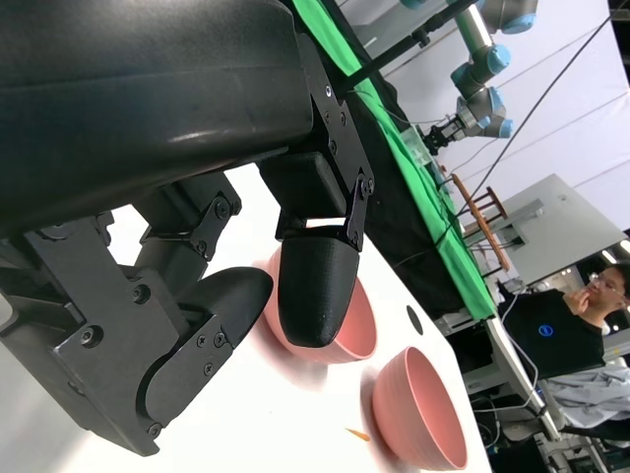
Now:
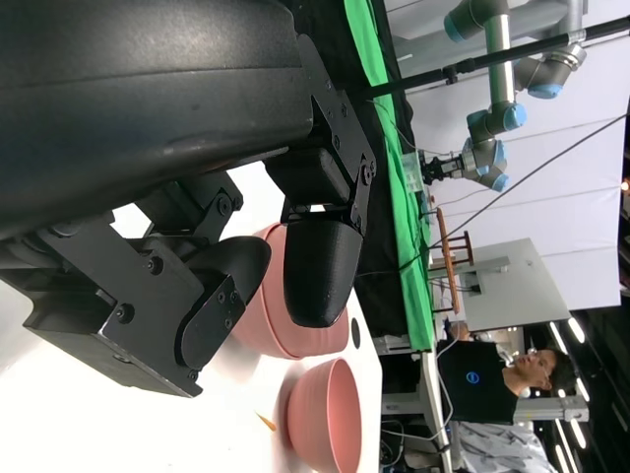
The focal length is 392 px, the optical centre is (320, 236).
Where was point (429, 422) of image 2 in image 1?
[517, 388]
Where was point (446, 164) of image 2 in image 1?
[446, 128]
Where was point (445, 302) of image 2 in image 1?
[491, 264]
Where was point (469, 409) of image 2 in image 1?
[552, 363]
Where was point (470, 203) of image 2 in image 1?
[482, 159]
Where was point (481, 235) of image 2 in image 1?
[505, 186]
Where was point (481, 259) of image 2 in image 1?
[514, 210]
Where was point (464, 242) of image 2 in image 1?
[490, 199]
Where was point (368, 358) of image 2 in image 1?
[436, 341]
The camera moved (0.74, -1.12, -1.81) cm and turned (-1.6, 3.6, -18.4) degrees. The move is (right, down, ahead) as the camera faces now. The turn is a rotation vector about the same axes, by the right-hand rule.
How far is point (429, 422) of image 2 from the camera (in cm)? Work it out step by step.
In image 1: (517, 388)
Lens distortion: small
Without the rotation = (517, 388) rotated by (1.6, -3.6, 18.4) degrees = (432, 421)
Shift in x = 432 - 429 = 3 px, too small to triangulate
Depth by eye ≈ 145.4 cm
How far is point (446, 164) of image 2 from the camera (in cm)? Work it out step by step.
In image 1: (446, 128)
Lens distortion: small
Without the rotation = (446, 128) rotated by (1.6, -3.6, 18.4) degrees = (449, 160)
Shift in y = 160 - 164 = -4 px, too small to triangulate
Depth by eye ≈ 145.7 cm
